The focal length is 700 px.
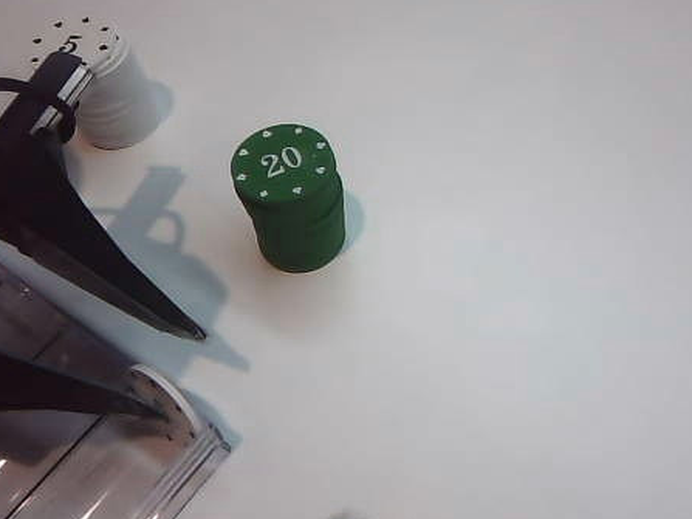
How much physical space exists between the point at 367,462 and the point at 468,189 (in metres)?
0.131

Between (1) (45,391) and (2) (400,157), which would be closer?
(1) (45,391)

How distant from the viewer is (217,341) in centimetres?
29.6

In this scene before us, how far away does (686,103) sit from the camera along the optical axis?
329mm

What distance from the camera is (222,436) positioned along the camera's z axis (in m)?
0.271

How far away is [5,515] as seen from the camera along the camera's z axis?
10.52 inches

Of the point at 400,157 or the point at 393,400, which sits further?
the point at 400,157

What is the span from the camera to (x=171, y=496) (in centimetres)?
26.3

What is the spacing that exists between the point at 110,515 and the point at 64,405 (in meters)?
0.056

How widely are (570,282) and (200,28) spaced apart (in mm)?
251

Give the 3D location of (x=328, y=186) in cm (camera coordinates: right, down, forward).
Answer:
(-0.6, -2.8, 27.1)

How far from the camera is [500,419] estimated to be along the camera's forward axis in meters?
0.262

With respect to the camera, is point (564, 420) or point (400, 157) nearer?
point (564, 420)

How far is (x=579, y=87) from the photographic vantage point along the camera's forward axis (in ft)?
1.128

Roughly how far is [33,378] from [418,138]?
19.7 centimetres

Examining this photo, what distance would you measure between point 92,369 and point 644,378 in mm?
217

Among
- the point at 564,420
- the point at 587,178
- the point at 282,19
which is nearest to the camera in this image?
the point at 564,420

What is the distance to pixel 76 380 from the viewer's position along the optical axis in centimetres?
23.2

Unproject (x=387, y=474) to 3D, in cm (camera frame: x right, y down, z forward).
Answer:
(1.5, 7.8, 25.7)

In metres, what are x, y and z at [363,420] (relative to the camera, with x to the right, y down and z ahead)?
(0.007, 0.061, 0.270)

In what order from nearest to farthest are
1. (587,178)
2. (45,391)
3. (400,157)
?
(45,391), (587,178), (400,157)

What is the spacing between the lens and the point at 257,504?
0.259 meters

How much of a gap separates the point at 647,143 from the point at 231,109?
0.678 ft
